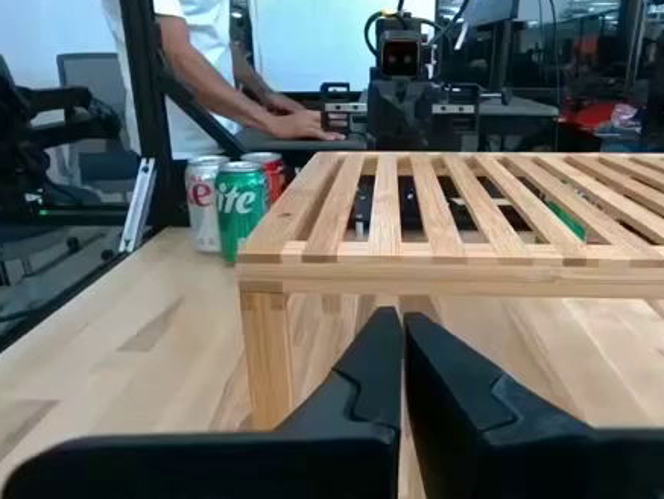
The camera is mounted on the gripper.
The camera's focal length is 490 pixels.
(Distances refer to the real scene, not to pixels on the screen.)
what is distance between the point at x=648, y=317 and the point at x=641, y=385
It's about 13.0 cm.

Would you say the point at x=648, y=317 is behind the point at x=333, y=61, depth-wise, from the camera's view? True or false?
False.

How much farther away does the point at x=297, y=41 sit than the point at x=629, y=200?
Something like 296.8 cm.

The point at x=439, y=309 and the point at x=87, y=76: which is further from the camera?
It's the point at x=87, y=76.

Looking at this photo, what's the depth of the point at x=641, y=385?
I'd estimate 37.6 cm.

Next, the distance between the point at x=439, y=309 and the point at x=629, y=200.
Close to 26.5 cm.

